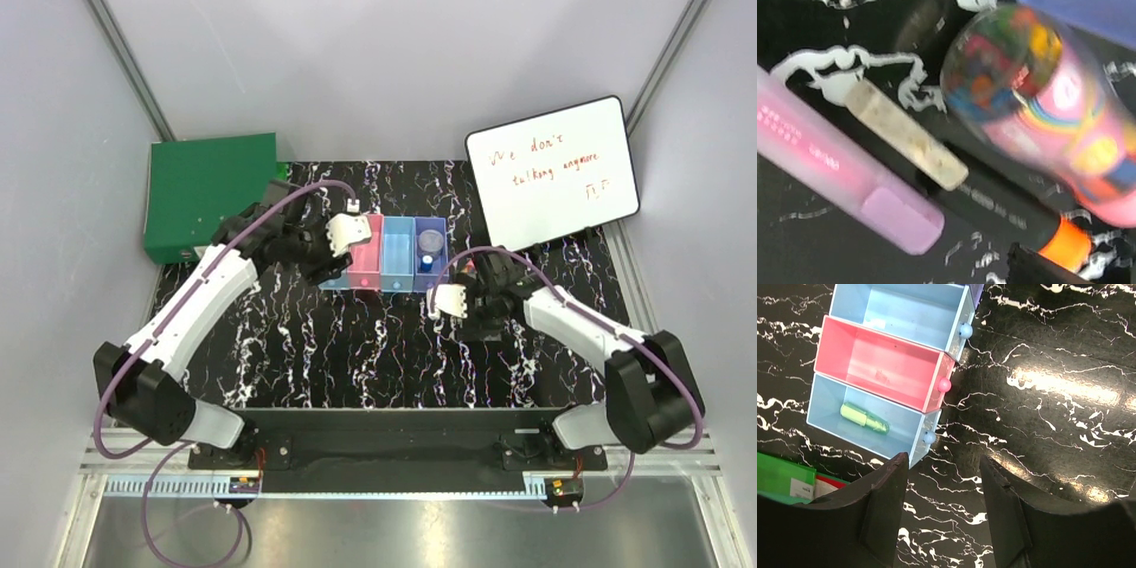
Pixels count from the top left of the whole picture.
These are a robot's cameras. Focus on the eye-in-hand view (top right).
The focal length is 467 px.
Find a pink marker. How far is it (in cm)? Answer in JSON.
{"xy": [813, 151], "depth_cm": 16.4}
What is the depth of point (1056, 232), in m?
0.231
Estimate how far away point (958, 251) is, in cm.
23.6
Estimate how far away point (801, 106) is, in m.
0.159
